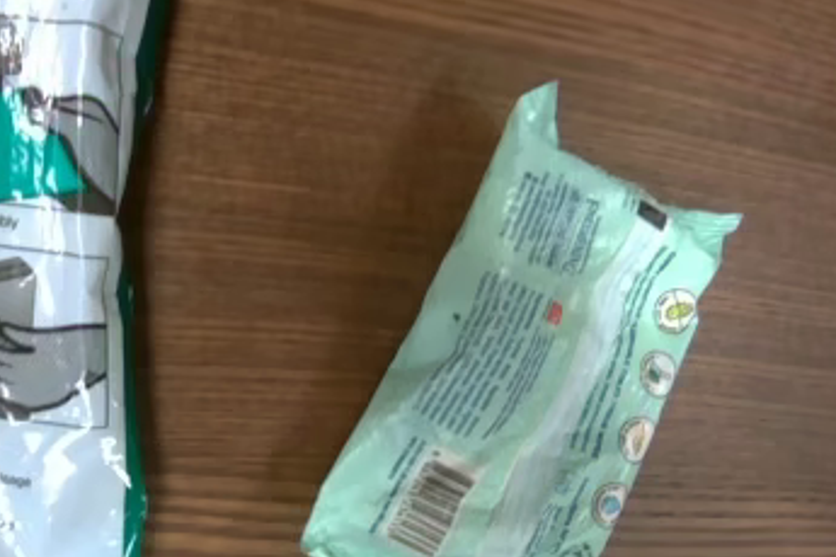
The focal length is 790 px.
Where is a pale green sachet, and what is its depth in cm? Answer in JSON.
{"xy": [481, 483], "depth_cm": 19.9}
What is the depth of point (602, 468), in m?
0.207
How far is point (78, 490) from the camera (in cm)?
18.1
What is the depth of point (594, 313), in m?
0.203
